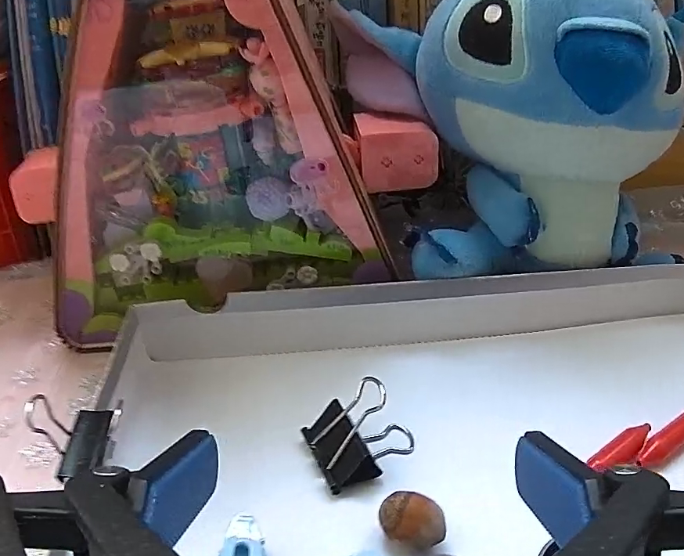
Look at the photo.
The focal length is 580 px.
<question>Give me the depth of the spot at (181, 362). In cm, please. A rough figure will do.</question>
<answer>27 centimeters</answer>
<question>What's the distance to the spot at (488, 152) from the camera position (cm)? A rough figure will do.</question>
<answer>27 centimeters</answer>
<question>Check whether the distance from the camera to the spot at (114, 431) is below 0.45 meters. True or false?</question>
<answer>True</answer>
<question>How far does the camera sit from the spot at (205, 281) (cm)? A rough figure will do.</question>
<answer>28 centimeters</answer>
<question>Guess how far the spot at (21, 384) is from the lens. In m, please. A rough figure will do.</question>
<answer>0.26 meters</answer>
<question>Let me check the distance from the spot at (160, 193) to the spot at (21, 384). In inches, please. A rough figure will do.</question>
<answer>5 inches</answer>
